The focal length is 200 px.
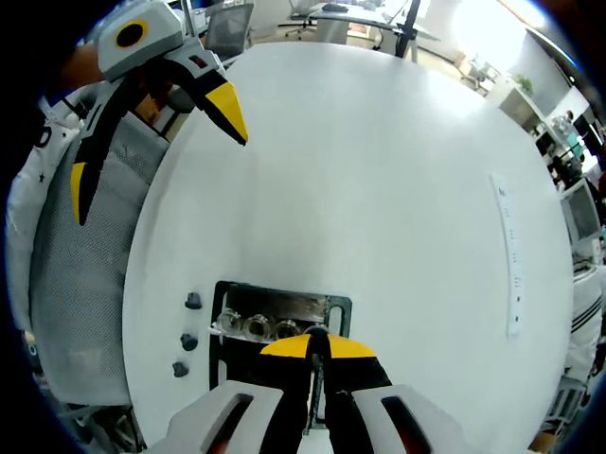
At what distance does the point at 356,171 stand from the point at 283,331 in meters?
0.196

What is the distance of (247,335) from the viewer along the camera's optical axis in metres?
0.133

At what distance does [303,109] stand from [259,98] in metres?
0.084

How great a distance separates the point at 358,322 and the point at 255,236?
0.453 ft

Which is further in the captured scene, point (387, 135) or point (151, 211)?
point (387, 135)

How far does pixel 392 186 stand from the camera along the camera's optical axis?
23.2 centimetres

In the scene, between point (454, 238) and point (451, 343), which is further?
point (454, 238)

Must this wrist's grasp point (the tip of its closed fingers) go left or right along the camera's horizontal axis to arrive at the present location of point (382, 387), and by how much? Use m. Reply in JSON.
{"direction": "right", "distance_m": 0.022}

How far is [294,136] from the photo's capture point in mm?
248

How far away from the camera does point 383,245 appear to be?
8.27 inches

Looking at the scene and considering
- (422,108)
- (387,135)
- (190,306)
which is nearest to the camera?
(190,306)

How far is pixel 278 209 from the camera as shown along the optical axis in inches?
8.54

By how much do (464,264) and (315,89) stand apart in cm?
36.5

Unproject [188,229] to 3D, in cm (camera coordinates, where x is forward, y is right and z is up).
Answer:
(20.7, -14.4, 1.3)

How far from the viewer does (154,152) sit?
0.758 feet

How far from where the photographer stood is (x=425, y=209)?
0.739 feet

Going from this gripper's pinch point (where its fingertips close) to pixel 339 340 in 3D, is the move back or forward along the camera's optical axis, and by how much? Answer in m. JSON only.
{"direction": "back", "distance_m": 0.027}

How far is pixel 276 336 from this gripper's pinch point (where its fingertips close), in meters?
0.032

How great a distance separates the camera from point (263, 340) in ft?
0.436

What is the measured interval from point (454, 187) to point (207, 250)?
34.4 cm

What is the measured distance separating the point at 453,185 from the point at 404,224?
0.123 m

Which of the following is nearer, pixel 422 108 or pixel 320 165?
pixel 320 165

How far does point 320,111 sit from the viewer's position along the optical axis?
0.873 feet

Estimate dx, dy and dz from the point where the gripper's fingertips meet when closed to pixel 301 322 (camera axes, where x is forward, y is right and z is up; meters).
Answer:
(0.018, -0.011, 0.000)

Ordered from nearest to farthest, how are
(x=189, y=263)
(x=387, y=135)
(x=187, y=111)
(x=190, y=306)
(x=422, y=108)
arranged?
(x=190, y=306)
(x=189, y=263)
(x=387, y=135)
(x=422, y=108)
(x=187, y=111)

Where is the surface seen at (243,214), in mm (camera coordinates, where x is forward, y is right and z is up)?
(214, -75, 29)

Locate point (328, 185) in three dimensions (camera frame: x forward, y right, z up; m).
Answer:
(0.227, 0.020, 0.063)
